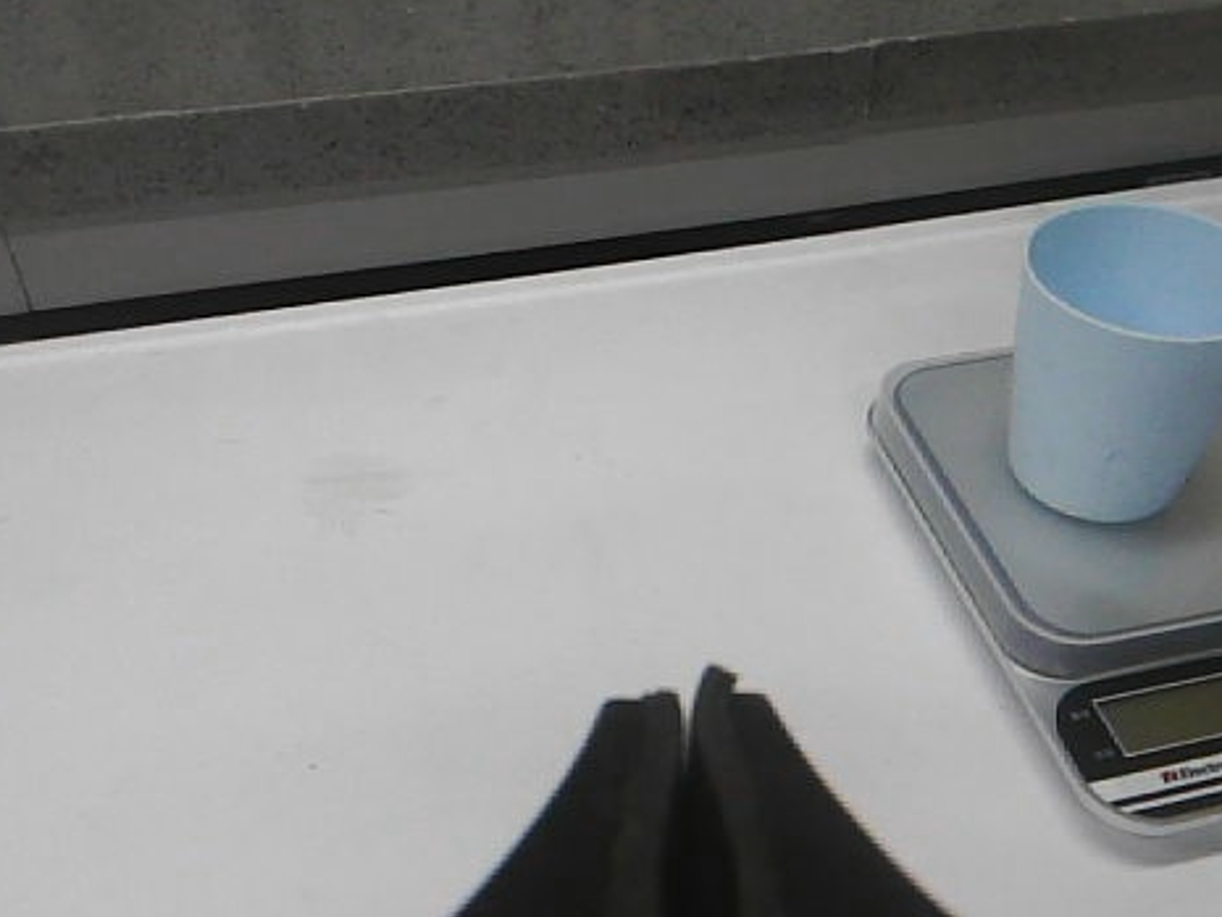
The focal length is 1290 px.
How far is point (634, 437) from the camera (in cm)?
51.6
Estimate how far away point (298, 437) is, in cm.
51.2
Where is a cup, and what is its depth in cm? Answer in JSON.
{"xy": [1149, 303], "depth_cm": 42.5}
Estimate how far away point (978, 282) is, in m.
0.606
